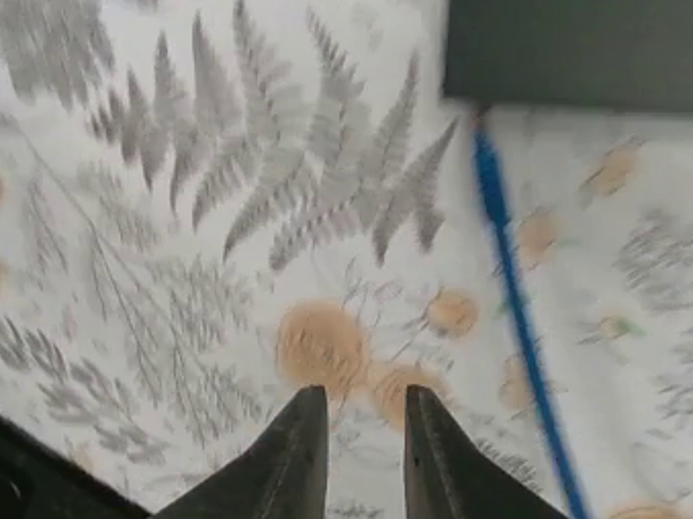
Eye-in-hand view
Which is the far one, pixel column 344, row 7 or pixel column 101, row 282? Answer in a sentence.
Of pixel column 344, row 7 and pixel column 101, row 282, the more distant from the viewpoint is pixel column 101, row 282.

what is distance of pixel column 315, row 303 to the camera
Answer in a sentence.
The distance between the lens and pixel column 315, row 303 is 12.6 in.

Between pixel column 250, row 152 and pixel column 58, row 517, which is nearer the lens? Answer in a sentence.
When pixel column 58, row 517 and pixel column 250, row 152 are compared by distance to the camera, the closer is pixel column 250, row 152.

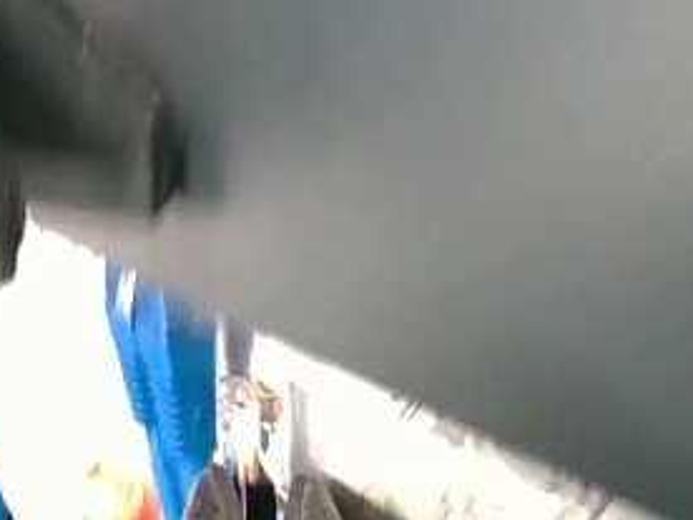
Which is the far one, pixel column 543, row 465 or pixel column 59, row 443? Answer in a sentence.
Of pixel column 543, row 465 and pixel column 59, row 443, the more distant from the viewpoint is pixel column 59, row 443.

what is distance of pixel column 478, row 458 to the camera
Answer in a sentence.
The distance between the lens and pixel column 478, row 458 is 4.4 in.

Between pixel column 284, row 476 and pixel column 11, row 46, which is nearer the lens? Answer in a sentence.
When pixel column 11, row 46 and pixel column 284, row 476 are compared by distance to the camera, the closer is pixel column 11, row 46.

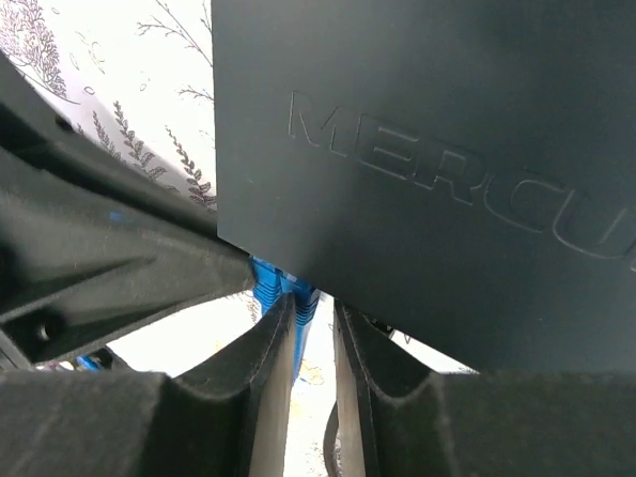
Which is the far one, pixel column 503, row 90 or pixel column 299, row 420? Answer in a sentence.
Of pixel column 503, row 90 and pixel column 299, row 420, the more distant from the viewpoint is pixel column 299, row 420.

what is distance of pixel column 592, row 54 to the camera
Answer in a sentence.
The distance between the lens and pixel column 592, row 54 is 2.5 in.

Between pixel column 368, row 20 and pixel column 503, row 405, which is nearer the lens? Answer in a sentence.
When pixel column 503, row 405 and pixel column 368, row 20 are compared by distance to the camera, the closer is pixel column 503, row 405.

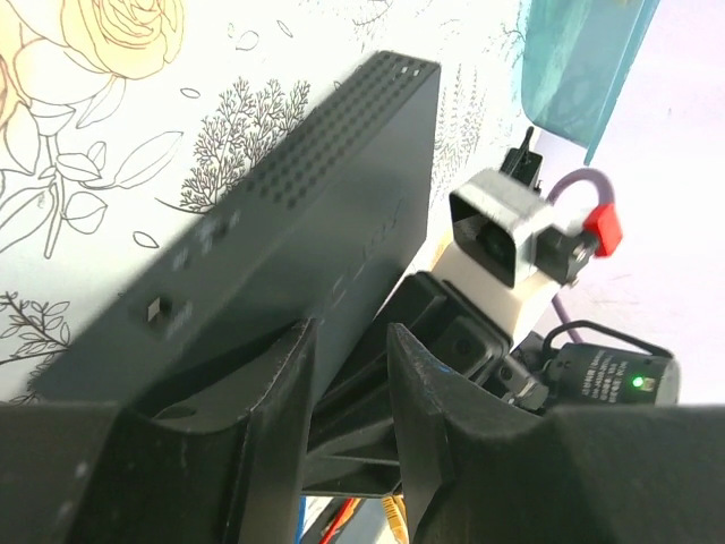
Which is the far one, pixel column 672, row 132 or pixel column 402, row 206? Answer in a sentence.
Of pixel column 672, row 132 and pixel column 402, row 206, the more distant from the viewpoint is pixel column 672, row 132.

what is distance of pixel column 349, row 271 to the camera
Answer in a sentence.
The distance between the lens and pixel column 349, row 271 is 6.5 in.

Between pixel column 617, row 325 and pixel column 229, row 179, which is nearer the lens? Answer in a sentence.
When pixel column 229, row 179 and pixel column 617, row 325 are compared by distance to the camera, the closer is pixel column 229, row 179.

